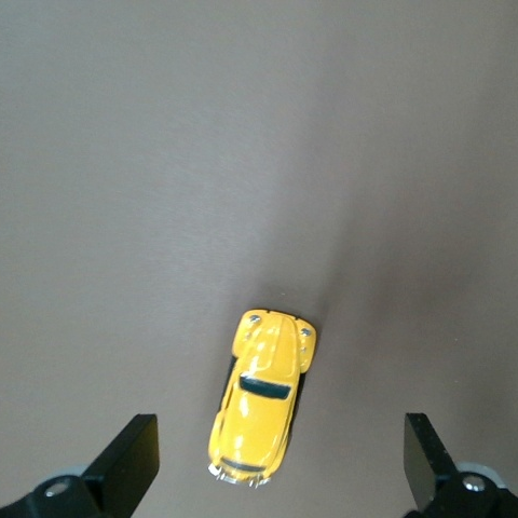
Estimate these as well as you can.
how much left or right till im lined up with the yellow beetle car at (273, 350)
Left by 1.0 cm.
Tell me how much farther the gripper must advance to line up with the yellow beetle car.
7.3 cm.
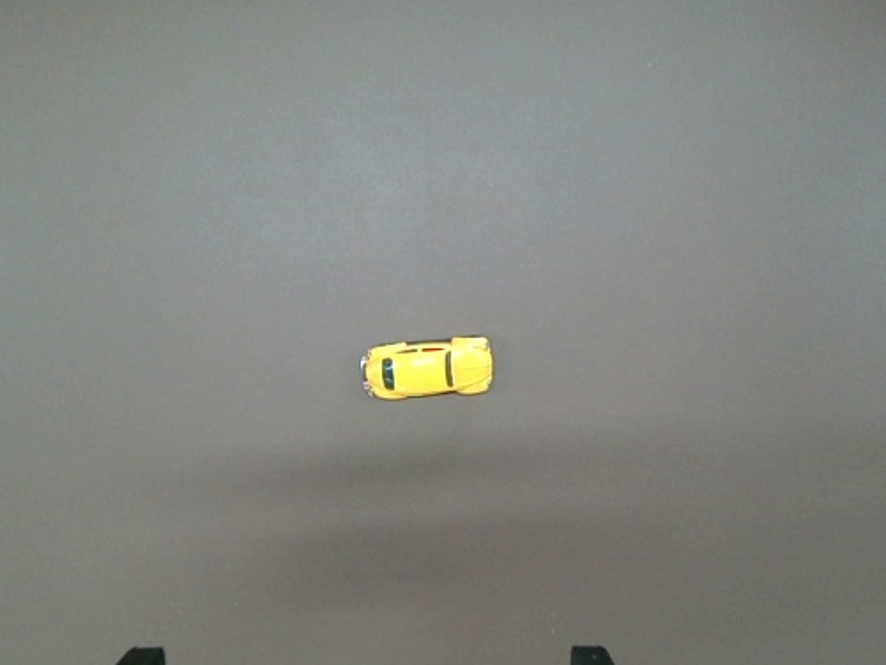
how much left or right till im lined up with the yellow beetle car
Right by 4.5 cm.
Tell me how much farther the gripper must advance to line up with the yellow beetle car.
40.2 cm.
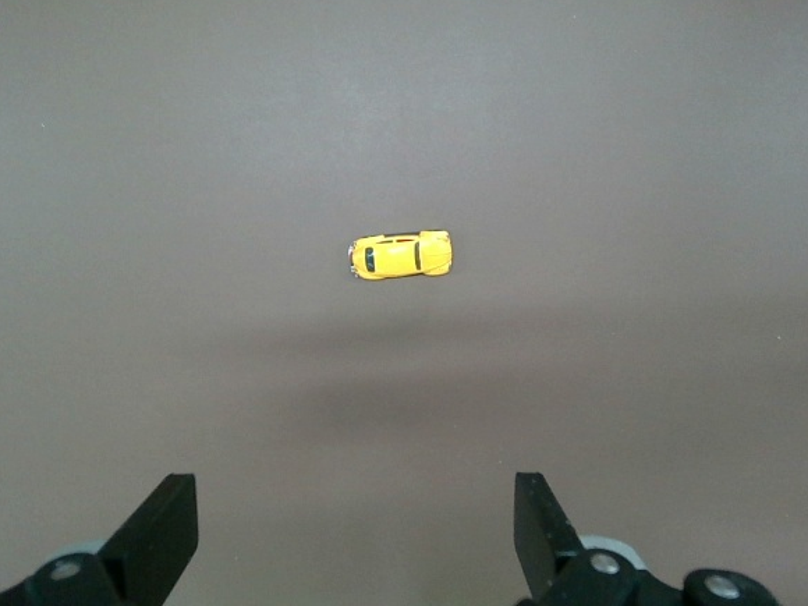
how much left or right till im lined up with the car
Right by 2.0 cm.
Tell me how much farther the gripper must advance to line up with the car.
40.1 cm.
